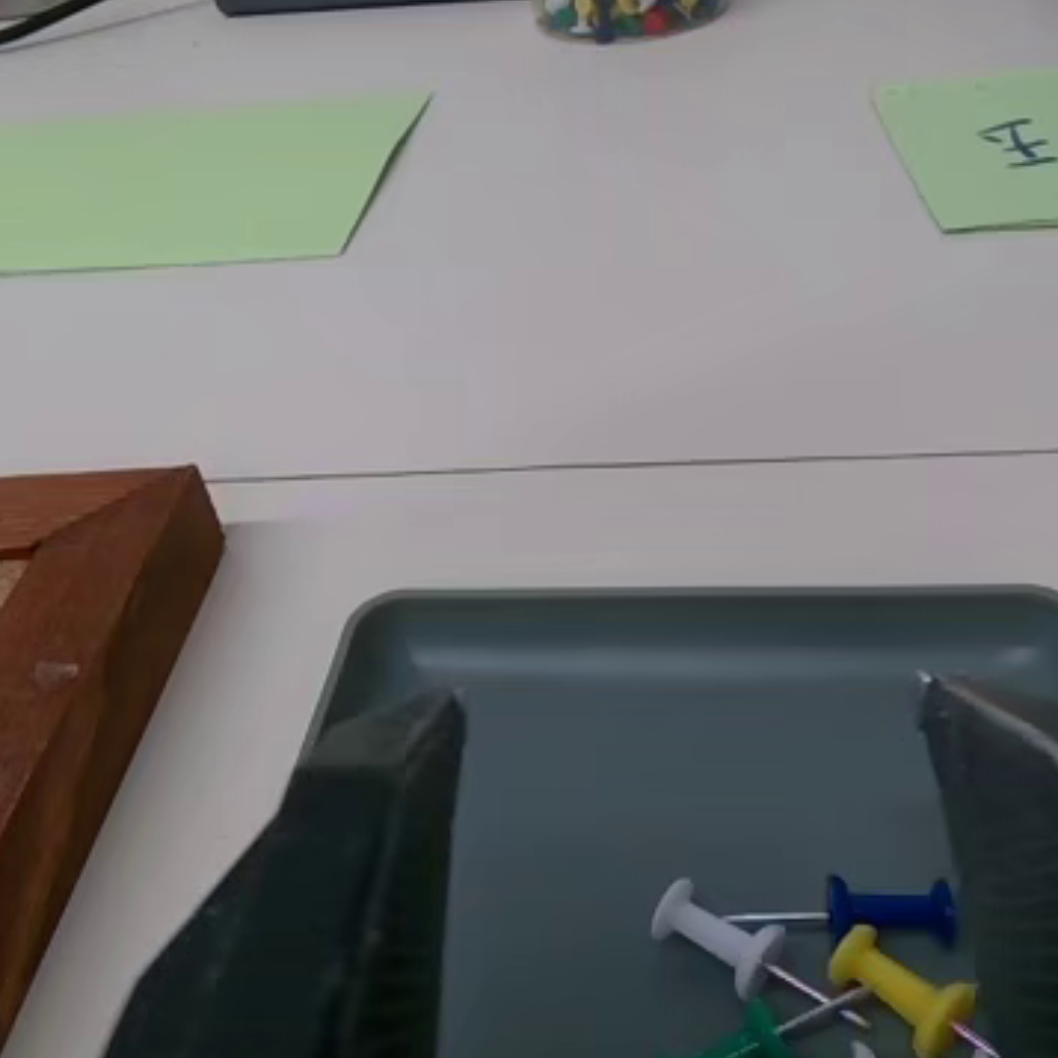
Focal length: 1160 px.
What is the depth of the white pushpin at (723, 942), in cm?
13.1
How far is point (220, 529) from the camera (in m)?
0.185
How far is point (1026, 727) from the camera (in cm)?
8.1
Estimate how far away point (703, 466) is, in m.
0.201
